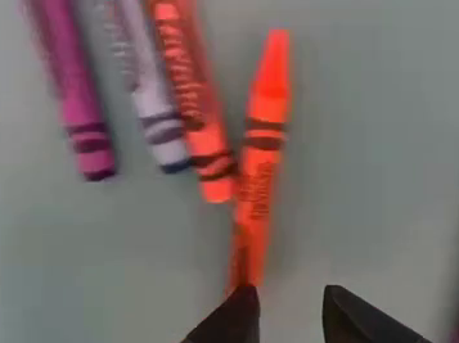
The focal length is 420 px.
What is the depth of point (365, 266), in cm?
14.6
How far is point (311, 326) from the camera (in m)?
0.155
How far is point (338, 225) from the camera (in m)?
0.139
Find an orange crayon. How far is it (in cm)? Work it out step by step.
Position in the image: (184, 71)
Edge pixels: (176, 102), (215, 92)
Apparent size = sqrt((215 - 176)**2 + (102 - 92)**2) = 40 px
Physical size ~ 1.1 cm
Depth = focal length * physical size / apparent size = 420 * 1.1 / 40 = 11.6 cm
